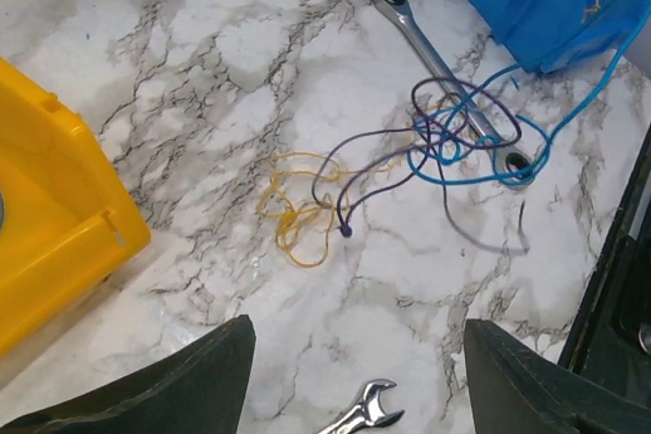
Query: what's the forward distance to the yellow bin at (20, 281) from the fingertips along the tool axis
(Unit: centimetres) Use a full sentence.
Result: Moving straight along its axis, the tool tip reaches the level of the yellow bin after 5.2 centimetres.
Query: After going 3 centimetres forward, am I still short of the ratchet wrench at (367, 413)? Return a boolean.
Result: True
Query: With respect to the gripper, is the yellow bin located on the left or on the right? Use a full sentence.
Result: The side of the gripper that the yellow bin is on is the left.
